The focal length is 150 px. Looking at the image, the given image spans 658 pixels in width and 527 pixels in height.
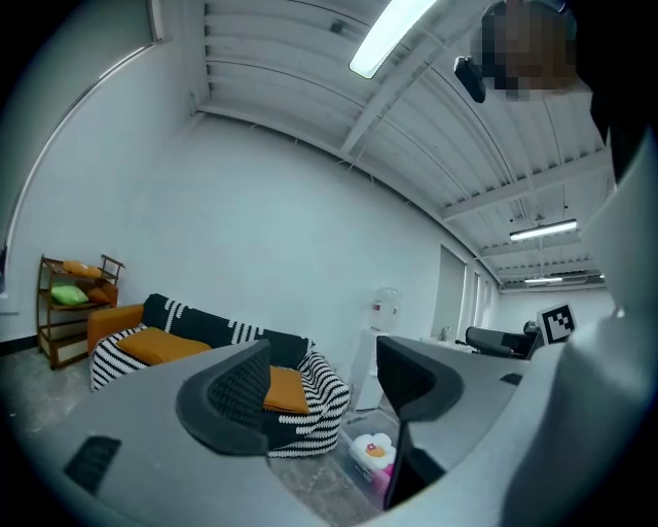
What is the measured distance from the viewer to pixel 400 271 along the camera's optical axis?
6.306 ft

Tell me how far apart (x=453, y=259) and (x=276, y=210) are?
3.301 meters

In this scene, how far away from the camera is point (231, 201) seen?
1.290 meters

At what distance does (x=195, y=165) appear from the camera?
1163mm

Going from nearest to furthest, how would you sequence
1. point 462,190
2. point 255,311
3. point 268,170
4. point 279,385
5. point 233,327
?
point 279,385 → point 233,327 → point 255,311 → point 268,170 → point 462,190

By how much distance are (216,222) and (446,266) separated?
348.7cm

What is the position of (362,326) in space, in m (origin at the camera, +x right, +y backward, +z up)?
(0.389, -1.621, -0.682)

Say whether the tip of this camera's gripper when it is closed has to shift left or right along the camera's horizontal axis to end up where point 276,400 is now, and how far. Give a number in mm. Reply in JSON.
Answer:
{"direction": "left", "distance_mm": 265}

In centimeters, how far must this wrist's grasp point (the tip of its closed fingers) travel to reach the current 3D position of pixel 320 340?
149.4

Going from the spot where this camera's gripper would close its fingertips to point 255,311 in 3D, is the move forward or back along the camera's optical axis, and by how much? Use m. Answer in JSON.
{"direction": "forward", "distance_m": 1.150}

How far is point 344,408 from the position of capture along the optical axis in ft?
2.389

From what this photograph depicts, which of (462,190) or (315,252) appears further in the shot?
(462,190)

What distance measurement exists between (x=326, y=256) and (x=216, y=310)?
113.5cm

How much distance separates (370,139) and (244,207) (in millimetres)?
1604

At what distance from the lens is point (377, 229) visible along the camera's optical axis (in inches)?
73.59

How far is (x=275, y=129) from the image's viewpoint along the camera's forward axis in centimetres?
142.4

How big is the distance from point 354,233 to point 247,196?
3.915ft

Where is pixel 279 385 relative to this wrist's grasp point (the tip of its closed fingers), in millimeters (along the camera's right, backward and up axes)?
(-290, -648, -656)

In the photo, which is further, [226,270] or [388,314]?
[388,314]

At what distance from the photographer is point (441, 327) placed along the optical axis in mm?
2226

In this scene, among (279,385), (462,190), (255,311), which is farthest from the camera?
(462,190)

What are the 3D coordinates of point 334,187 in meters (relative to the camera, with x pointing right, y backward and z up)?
(0.089, -1.718, 0.910)

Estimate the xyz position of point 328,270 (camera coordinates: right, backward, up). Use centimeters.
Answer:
(1.4, -156.1, -5.3)

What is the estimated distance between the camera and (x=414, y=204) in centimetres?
223.9

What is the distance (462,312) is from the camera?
271.9cm

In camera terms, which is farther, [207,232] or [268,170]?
[268,170]

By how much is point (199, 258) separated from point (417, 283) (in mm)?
2590
